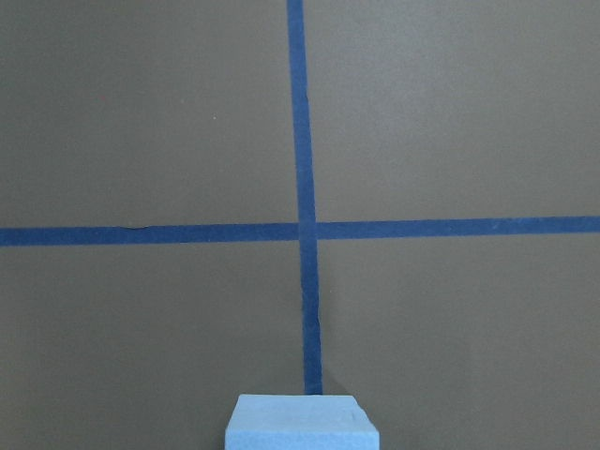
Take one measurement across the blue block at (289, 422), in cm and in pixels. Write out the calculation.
True size ≈ 5.8 cm
Edges: (230, 422), (369, 422)
Size in pixels = 369 - 230 = 139 px
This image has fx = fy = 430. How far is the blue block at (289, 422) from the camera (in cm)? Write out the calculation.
Distance = focal length · true size / size in pixels = 430 · 5.8 / 139 = 17.9 cm
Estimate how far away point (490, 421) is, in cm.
23.1
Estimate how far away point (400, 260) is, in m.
0.24
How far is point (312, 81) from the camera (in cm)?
25.3
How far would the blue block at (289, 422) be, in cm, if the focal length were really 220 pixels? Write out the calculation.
Distance = focal length · true size / size in pixels = 220 · 5.8 / 139 = 9.2 cm
